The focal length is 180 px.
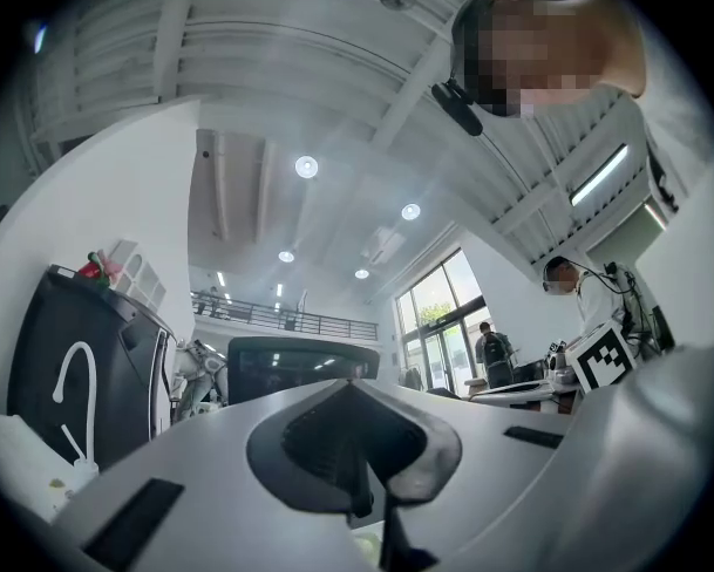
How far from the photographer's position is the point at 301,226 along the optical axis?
4.96 meters

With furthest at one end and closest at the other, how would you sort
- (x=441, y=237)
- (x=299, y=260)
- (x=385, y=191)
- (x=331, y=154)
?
(x=299, y=260)
(x=441, y=237)
(x=385, y=191)
(x=331, y=154)

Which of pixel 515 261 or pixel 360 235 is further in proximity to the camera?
pixel 360 235

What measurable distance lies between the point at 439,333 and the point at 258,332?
5451 millimetres

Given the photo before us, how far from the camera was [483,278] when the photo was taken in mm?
3778

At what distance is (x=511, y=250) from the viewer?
83.87 inches

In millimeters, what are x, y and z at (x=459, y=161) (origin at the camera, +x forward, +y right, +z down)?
(1385, 986, -1215)

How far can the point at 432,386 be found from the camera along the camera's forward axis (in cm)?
456.8

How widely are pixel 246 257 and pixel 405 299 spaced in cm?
579.9

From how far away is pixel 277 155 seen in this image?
343.8cm

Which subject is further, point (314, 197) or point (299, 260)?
point (299, 260)

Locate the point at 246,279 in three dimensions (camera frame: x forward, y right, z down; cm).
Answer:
(536.0, -369.3, -23.9)

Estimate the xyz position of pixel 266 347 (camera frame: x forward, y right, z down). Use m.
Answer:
(0.449, -0.254, 0.173)

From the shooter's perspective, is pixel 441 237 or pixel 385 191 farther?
pixel 441 237

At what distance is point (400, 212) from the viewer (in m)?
4.59

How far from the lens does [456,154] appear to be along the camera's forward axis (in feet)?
4.36

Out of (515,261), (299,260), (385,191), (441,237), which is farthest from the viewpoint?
(299,260)

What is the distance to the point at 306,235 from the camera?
5.18 m

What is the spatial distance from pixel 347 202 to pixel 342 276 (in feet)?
9.62

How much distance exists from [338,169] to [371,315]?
5209mm

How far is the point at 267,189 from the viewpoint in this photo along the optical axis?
407.3 centimetres

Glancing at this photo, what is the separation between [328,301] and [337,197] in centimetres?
369.2

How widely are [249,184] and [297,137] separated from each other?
4.15 meters
